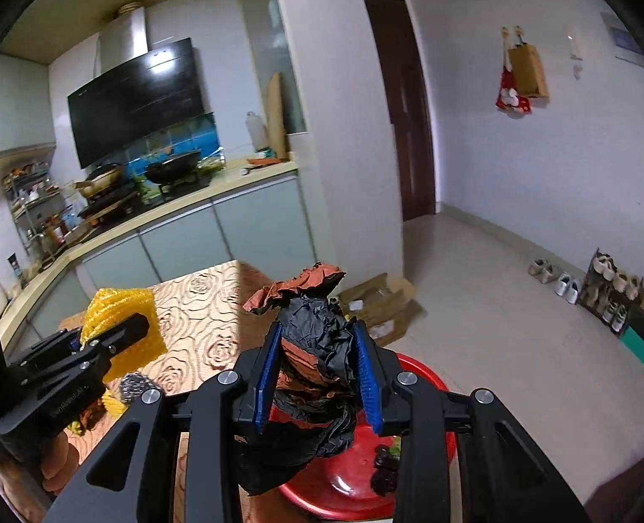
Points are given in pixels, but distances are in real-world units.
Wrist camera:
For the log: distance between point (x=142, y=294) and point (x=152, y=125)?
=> Around 1.470 m
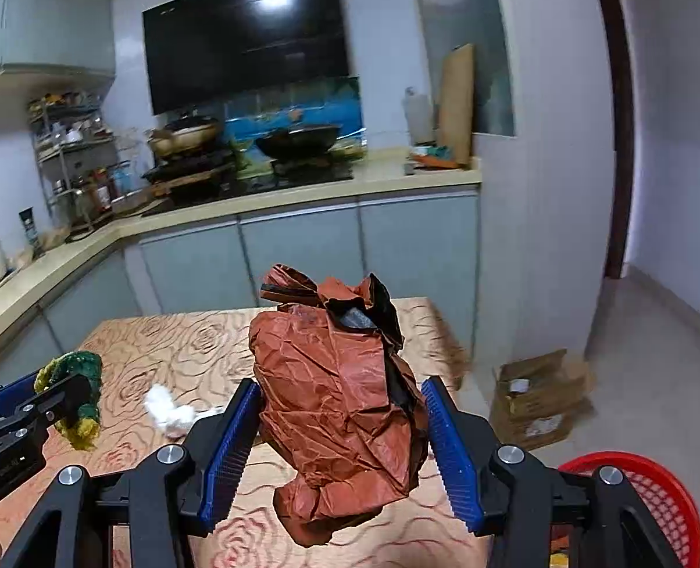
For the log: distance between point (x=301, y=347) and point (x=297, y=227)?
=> Around 0.979 m
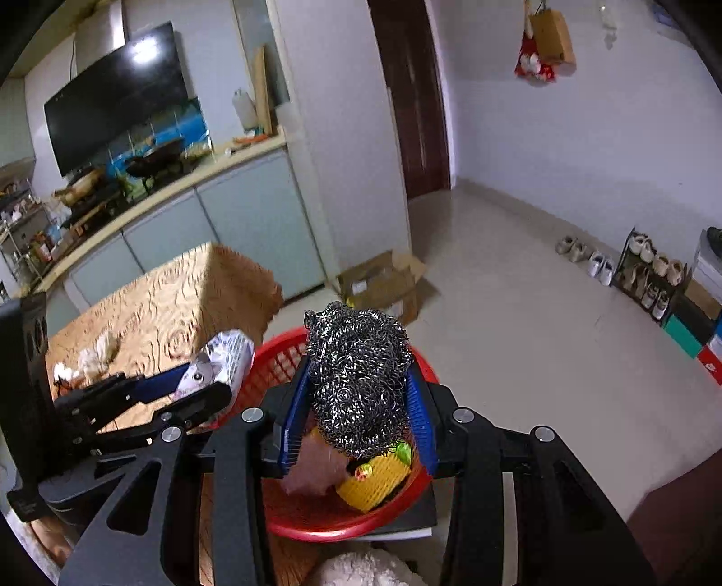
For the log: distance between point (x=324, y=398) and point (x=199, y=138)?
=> Around 1.617 m
